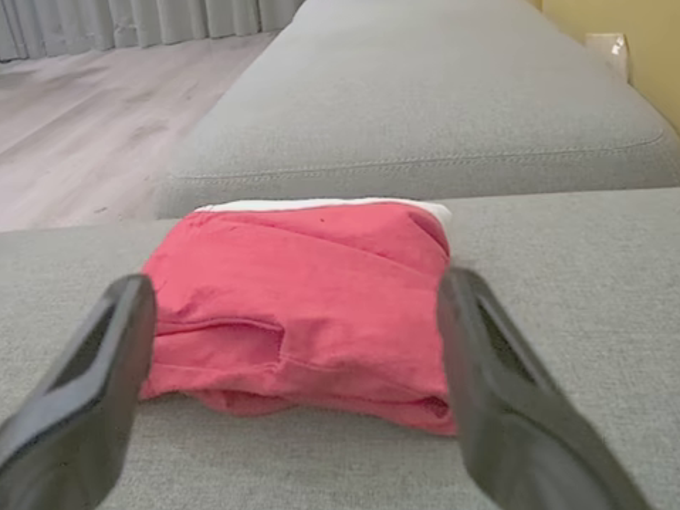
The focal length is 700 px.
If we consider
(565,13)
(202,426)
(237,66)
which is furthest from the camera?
(237,66)

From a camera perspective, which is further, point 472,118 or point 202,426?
point 472,118

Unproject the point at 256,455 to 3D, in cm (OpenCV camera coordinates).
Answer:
(-3.2, 7.7, 26.8)

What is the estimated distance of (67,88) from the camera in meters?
3.036

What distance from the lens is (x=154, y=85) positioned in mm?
2867

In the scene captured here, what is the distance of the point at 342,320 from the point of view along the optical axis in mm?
263

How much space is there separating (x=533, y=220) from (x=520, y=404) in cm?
37.4

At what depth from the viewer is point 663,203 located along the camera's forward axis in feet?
1.474

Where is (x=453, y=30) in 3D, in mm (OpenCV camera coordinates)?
(182, -362, 1137)

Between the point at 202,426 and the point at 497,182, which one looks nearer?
the point at 202,426

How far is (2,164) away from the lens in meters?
2.082

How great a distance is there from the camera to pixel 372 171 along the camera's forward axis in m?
0.704

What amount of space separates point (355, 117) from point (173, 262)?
1.583ft

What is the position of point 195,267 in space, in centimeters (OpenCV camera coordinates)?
(-6.4, 0.6, 30.3)

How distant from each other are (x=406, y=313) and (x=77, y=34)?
4.182 metres

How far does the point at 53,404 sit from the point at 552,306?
0.964ft

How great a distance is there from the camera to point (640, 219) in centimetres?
42.9

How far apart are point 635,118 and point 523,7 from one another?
26.76 inches

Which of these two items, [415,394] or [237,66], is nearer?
[415,394]

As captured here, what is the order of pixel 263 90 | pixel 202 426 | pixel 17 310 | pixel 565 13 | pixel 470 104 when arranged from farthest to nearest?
pixel 565 13
pixel 263 90
pixel 470 104
pixel 17 310
pixel 202 426

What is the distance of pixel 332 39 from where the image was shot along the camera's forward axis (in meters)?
1.189

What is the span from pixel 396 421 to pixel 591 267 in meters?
0.164

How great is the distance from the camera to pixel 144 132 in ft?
7.207
